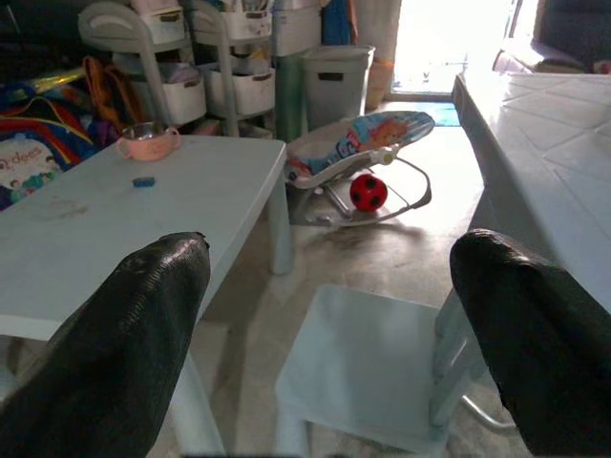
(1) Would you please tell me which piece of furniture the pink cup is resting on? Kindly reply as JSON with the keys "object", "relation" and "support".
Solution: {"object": "pink cup", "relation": "on", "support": "table"}
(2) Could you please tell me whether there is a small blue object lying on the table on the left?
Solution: Yes, there is.
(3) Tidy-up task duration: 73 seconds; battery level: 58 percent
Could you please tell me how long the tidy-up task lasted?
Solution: 73 seconds
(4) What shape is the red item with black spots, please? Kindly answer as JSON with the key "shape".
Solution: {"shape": "round"}
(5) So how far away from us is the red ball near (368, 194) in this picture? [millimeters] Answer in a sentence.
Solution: I'd estimate 1432 mm.
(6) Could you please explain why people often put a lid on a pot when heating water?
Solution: A lid keeps heat and steam in, so the water heats up faster and uses less energy.
